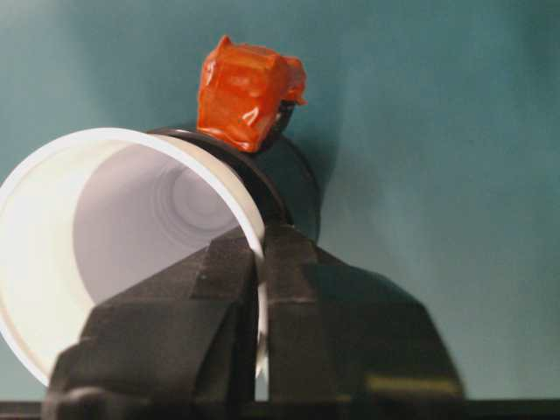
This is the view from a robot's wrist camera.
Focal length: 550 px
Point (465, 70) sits 8.0 in from the camera.
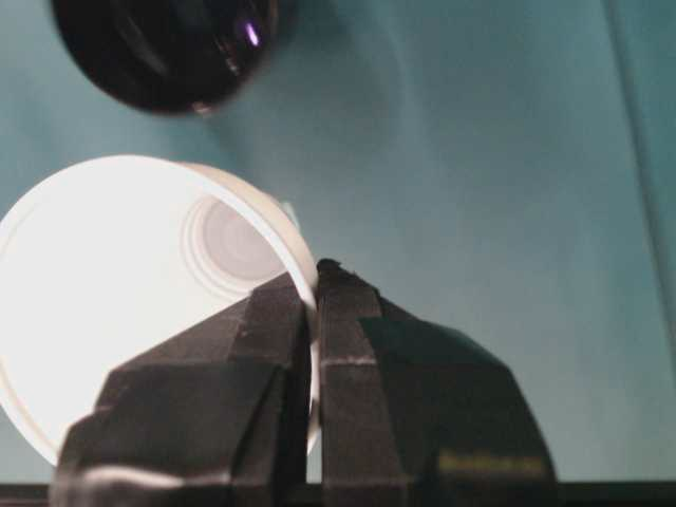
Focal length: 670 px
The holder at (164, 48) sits 10.0 in from the camera.
